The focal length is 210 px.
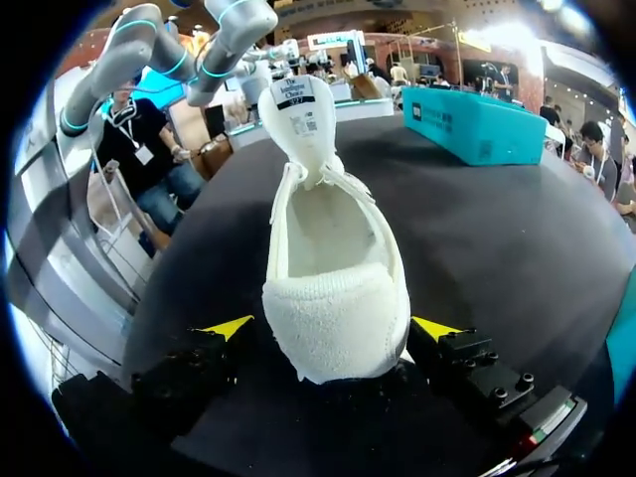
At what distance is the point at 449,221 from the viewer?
242mm

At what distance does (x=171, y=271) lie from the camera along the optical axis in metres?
0.267

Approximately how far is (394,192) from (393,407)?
0.929 ft

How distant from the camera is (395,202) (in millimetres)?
289

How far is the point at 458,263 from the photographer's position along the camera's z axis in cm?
19.4

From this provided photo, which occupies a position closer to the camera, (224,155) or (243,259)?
(243,259)

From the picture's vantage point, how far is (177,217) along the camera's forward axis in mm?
1020

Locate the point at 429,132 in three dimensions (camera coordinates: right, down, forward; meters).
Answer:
(0.259, -0.297, 0.455)

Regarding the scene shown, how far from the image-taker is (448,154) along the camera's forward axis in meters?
0.390

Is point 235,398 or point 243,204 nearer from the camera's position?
point 235,398

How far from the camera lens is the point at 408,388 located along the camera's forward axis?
0.405 feet

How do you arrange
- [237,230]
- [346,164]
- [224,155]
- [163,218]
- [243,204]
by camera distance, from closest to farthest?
1. [237,230]
2. [243,204]
3. [346,164]
4. [163,218]
5. [224,155]

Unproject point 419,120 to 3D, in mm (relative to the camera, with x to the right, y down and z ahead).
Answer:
(248, -351, 481)

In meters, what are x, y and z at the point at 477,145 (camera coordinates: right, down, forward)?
(0.287, -0.196, 0.306)

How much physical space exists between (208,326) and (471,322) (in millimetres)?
265

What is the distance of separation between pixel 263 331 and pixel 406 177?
0.320 metres

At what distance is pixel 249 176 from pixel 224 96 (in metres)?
5.587

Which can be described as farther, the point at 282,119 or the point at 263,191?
the point at 263,191

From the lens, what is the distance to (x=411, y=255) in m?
0.215

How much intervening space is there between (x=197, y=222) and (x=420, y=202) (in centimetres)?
41.2

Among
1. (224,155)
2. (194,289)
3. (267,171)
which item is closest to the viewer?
(194,289)

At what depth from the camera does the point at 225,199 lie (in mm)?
409

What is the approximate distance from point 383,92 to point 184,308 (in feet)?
5.217
